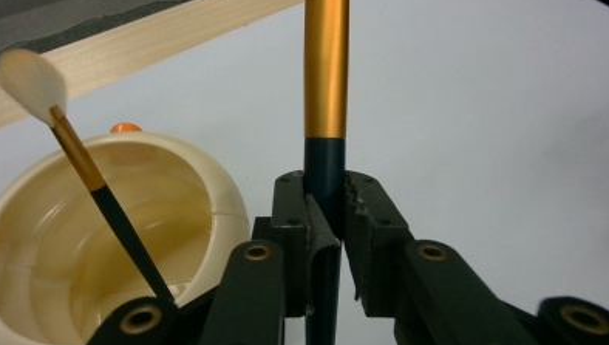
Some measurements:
In this image, the depth of the spot at pixel (127, 327) is roughly 53 mm.
When the spot at pixel (50, 30) and the spot at pixel (313, 64) are compared by distance to the camera, the closer is the spot at pixel (313, 64).
From the camera's viewpoint, the farther of the spot at pixel (517, 124) and the spot at pixel (490, 51) is the spot at pixel (490, 51).
The z-distance from the camera to the spot at pixel (204, 58) is 312 mm.
The depth of the spot at pixel (183, 194) is 186 mm.
